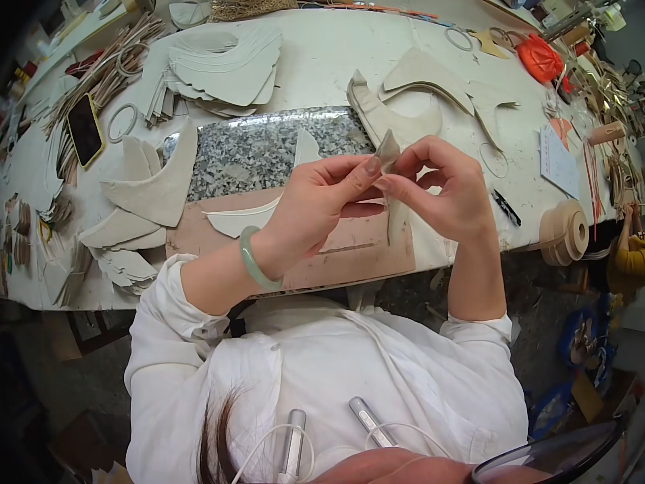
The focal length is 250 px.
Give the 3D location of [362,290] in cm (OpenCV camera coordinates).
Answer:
(7.6, 9.2, 46.4)

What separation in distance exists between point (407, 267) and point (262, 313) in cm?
24.4

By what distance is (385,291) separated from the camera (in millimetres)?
1125

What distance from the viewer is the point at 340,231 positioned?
356mm

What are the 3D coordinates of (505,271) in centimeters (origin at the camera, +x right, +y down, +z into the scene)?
(114.3, 18.9, 125.4)

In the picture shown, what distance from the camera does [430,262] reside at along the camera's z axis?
0.389 metres

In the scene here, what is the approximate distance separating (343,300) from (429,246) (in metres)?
0.189

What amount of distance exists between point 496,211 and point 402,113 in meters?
0.271

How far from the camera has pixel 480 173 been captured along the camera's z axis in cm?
17.5

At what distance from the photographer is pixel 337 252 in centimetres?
35.4

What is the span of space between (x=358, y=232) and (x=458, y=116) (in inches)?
13.51

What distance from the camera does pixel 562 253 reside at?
36.2 centimetres

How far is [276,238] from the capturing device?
0.700ft

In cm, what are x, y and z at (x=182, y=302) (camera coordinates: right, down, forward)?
(-14.8, 6.3, 22.6)

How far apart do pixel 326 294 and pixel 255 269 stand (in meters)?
0.272

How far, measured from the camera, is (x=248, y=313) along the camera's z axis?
0.393 metres

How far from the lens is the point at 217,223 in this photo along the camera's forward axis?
0.336 meters
